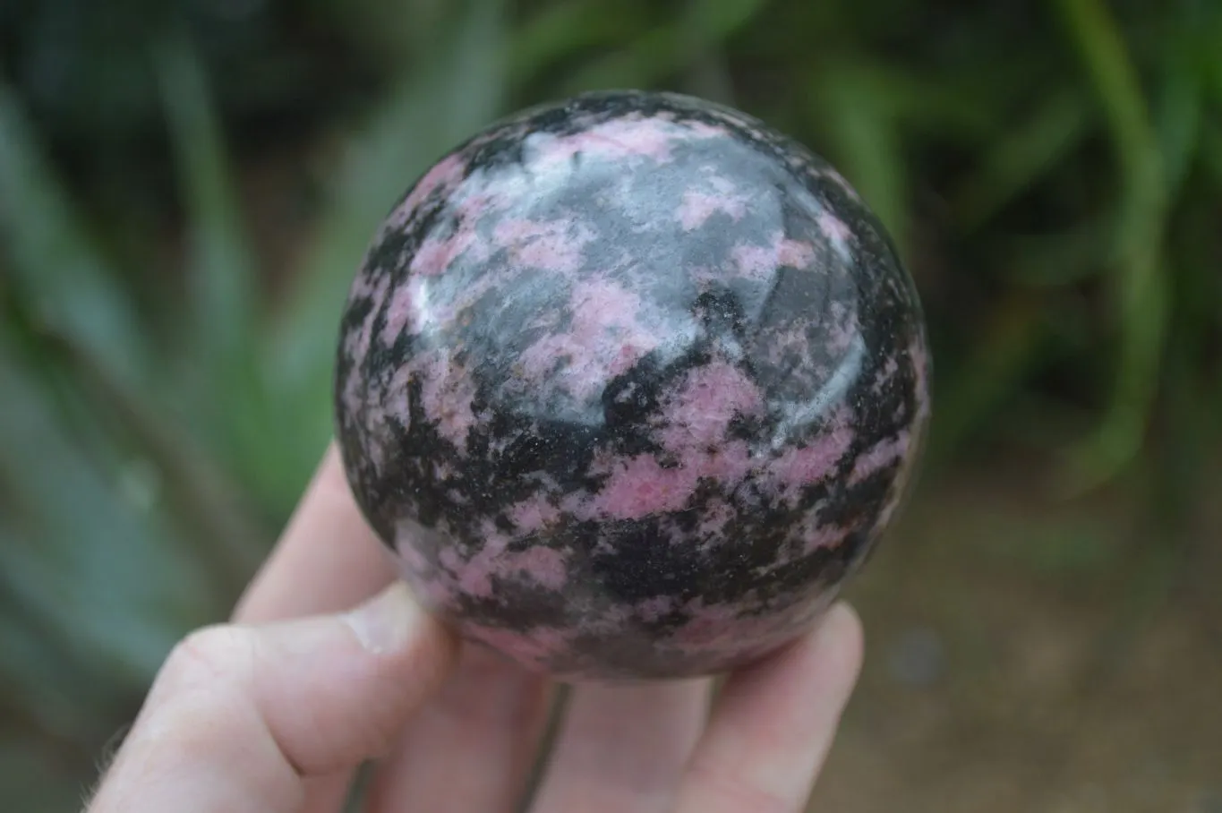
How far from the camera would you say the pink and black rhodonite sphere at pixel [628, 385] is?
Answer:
18 centimetres
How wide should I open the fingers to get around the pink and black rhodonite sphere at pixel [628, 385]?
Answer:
7 centimetres
